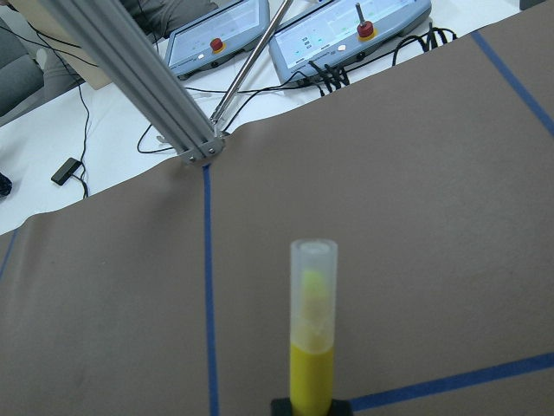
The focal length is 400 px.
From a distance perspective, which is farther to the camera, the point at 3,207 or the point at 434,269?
the point at 3,207

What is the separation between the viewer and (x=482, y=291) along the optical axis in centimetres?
33.9

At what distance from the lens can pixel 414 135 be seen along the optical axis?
463 mm

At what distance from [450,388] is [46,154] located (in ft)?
3.673

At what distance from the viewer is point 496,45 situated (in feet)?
1.598

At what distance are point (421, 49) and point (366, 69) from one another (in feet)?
0.380

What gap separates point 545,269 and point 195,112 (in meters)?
0.435

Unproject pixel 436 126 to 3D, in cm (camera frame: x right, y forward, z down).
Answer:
(18.3, 45.8, -9.2)

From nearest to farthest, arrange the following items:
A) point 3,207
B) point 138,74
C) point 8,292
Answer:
point 138,74, point 8,292, point 3,207

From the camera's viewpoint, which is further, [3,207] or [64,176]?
[3,207]

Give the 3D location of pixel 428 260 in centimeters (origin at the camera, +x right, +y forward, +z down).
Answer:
(14.1, 37.4, 5.0)

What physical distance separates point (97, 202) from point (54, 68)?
95.7 centimetres

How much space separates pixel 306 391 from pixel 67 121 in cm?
120.7

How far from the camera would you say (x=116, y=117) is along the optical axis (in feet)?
3.381

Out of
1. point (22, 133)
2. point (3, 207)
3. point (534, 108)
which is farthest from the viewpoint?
point (22, 133)

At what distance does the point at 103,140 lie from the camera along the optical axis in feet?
3.254

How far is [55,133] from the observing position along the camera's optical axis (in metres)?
1.132

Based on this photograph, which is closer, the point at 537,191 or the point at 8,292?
the point at 537,191

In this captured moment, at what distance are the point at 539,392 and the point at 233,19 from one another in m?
0.978

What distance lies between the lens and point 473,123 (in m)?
0.438

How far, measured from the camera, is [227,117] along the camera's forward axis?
2.707ft

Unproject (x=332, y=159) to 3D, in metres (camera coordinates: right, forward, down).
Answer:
(0.069, 0.495, -0.058)

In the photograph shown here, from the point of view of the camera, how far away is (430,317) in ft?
1.133
